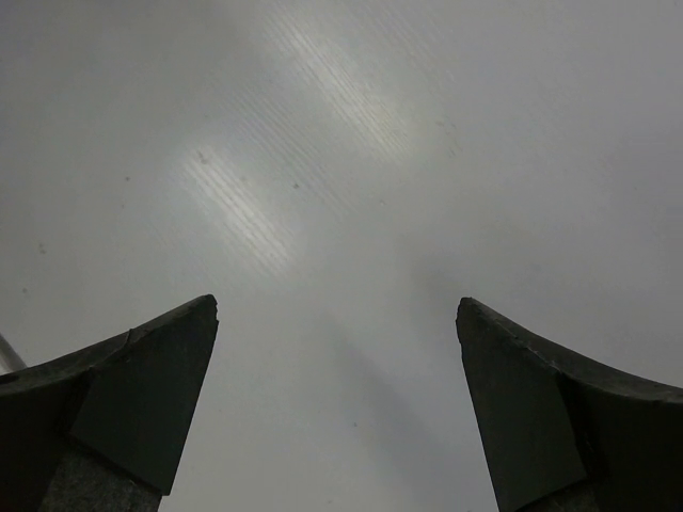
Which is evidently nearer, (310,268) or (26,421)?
(26,421)

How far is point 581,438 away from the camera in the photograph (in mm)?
68

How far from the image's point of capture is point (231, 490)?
0.338m

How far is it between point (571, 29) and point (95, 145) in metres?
0.356

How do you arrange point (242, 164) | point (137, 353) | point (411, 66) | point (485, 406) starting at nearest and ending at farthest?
point (137, 353) < point (485, 406) < point (411, 66) < point (242, 164)

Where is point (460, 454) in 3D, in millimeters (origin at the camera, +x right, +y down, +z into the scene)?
(82, 149, 308)

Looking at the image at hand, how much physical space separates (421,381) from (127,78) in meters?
0.320

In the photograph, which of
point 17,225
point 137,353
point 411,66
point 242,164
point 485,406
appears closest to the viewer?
point 137,353

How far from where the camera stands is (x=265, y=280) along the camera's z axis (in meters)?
0.318

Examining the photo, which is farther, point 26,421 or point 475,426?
point 475,426

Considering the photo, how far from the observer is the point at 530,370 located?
87 mm

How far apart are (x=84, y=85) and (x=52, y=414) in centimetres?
34.0

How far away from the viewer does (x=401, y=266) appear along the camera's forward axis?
0.990 ft

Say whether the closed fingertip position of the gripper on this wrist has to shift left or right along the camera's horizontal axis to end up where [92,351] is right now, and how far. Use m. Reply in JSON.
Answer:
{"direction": "left", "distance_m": 0.053}

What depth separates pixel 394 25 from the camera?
28.8 cm

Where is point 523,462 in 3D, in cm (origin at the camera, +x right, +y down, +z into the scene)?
(3.8, 4.6, 9.1)

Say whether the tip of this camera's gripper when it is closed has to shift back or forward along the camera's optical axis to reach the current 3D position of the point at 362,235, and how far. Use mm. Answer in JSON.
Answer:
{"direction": "forward", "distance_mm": 155}

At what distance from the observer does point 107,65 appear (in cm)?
32.1

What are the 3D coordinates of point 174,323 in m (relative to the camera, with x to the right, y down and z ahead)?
(-0.049, 0.019, 0.116)

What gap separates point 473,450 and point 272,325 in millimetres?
175

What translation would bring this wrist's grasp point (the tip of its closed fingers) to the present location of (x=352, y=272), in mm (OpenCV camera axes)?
(7, -5, 158)

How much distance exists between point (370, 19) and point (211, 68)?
121 millimetres

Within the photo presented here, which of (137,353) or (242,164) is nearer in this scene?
(137,353)

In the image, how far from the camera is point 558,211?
28.3cm

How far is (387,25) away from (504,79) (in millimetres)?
88

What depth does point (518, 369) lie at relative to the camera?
9.4cm

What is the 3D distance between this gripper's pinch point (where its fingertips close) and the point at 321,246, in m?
0.162
